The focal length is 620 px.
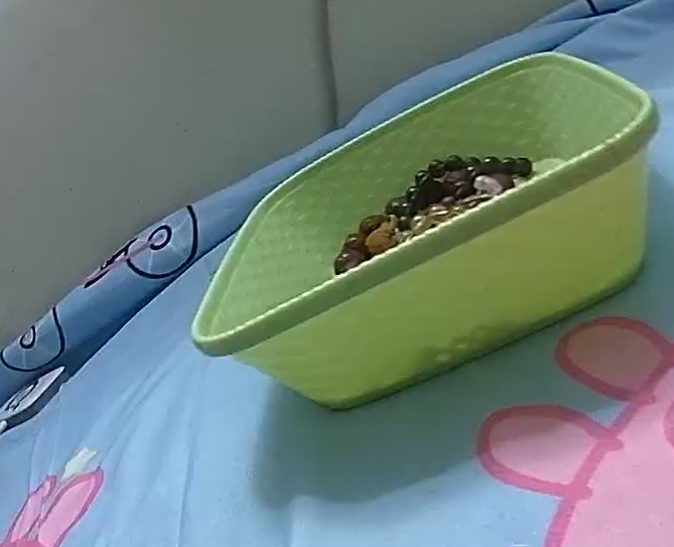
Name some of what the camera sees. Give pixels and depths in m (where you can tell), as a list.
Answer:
- bin (460, 316): 0.185 m
- jewelry (430, 199)

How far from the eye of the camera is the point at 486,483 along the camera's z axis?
6.00 inches

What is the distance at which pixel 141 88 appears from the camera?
458mm

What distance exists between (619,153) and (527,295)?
2.10 inches

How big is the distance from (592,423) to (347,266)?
15.2cm

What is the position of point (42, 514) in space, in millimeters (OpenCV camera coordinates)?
(-160, 125, 288)

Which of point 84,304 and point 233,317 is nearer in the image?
point 233,317

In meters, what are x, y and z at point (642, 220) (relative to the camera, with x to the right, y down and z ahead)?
(0.093, -0.020, 0.174)

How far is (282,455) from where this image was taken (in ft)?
0.70

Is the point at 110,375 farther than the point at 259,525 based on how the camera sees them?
Yes

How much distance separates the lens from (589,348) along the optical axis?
0.567 ft

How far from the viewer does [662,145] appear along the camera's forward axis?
248 millimetres

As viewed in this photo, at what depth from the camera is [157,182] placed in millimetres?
487

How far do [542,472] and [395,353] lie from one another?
0.07 meters

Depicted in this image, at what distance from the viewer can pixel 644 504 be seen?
12.0 cm

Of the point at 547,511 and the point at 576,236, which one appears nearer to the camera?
the point at 547,511

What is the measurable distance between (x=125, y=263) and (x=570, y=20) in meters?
0.40

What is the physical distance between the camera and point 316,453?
0.20 meters
